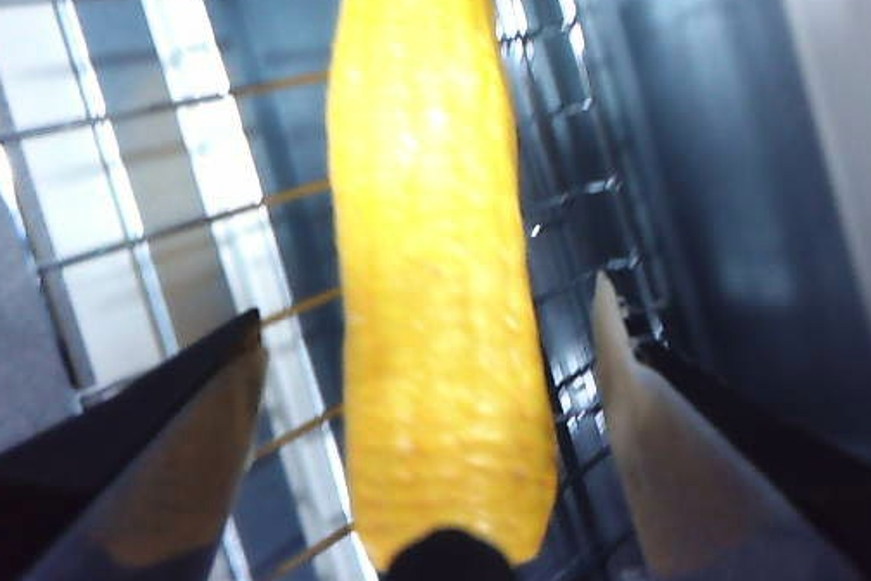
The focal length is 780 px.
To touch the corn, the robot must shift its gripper 0.001 meters left, 0.008 meters up and 0.001 meters forward.
